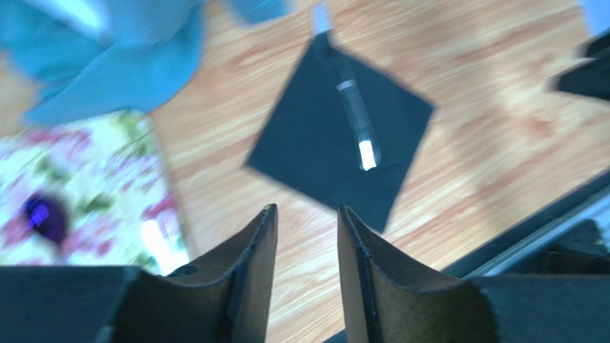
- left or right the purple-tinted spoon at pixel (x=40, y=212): left
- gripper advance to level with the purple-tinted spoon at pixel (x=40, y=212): 3.7 in
